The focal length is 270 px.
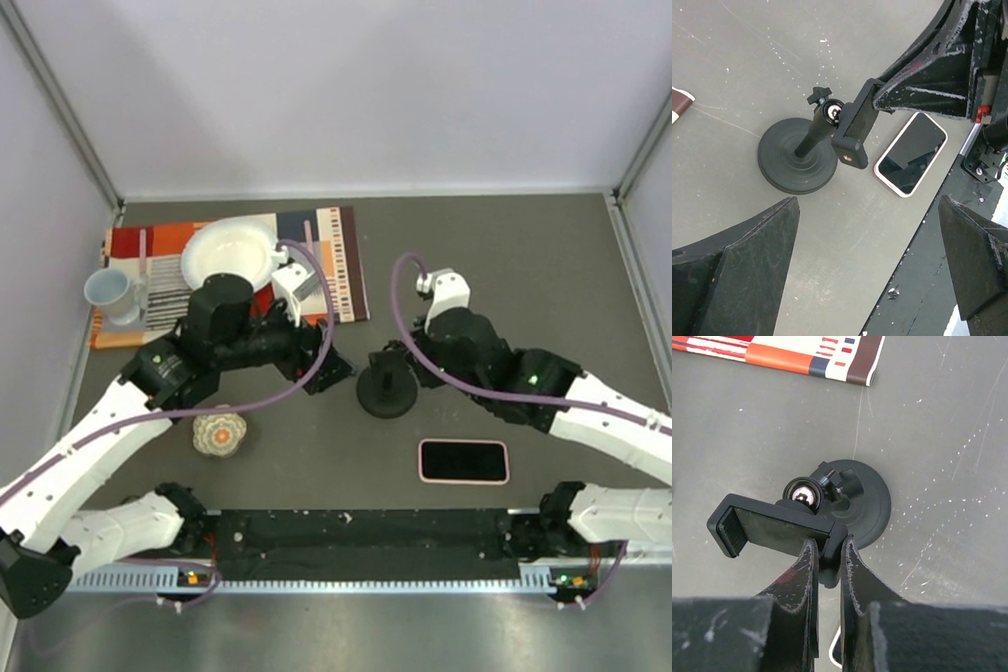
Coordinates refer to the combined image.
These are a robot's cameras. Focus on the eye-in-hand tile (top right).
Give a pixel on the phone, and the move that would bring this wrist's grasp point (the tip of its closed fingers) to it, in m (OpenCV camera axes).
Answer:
(911,153), offset (0.105, -0.043, 0.301)

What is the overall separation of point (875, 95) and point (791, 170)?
0.638 ft

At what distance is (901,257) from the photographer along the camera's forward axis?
41.5cm

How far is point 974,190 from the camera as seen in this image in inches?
18.56

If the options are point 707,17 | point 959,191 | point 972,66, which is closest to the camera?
point 972,66

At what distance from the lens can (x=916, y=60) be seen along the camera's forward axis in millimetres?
191

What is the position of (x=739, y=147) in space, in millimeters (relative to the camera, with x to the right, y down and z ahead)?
(-137, -27, 387)

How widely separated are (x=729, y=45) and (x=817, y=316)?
1.324 ft

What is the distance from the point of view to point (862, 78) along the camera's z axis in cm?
46.7

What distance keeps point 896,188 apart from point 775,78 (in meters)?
0.25

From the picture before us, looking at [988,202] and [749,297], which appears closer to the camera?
[749,297]

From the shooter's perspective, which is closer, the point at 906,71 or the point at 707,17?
the point at 906,71

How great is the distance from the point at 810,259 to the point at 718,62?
30.8 cm

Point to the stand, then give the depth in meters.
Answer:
[797, 164], 0.388 meters

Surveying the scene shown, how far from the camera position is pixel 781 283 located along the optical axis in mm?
124

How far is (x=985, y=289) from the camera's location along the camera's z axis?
84 mm

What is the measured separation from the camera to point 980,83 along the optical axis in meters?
0.17

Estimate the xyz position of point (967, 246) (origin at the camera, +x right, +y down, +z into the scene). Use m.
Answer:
(0.049, 0.030, 0.101)

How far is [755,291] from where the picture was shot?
3.84 inches
